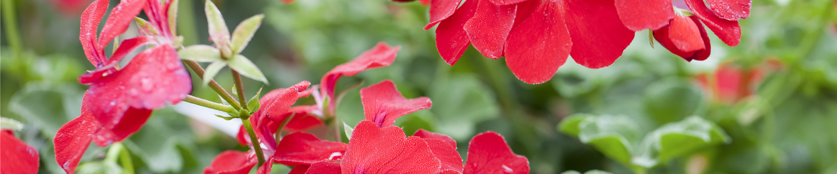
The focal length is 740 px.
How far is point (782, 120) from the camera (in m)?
0.34
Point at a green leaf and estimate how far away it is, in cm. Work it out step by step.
Location: (685, 137)
Edge pixels: (648, 144), (723, 130)
Apparent span = √((723 - 648)² + (144 - 130)²) = 76 px
Real span ≈ 2.5 cm
Depth = focal length × real span / apparent span = 740 × 2.5 / 76 = 24.3 cm
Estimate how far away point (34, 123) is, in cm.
27.7
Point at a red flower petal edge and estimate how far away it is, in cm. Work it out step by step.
Location: (358, 66)
Edge pixels: (321, 87), (400, 46)
Apparent span = √((400 - 321)² + (87 - 46)²) = 89 px
Real span ≈ 2.4 cm
Depth = focal length × real span / apparent span = 740 × 2.4 / 89 = 20.0 cm
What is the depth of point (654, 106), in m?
0.30
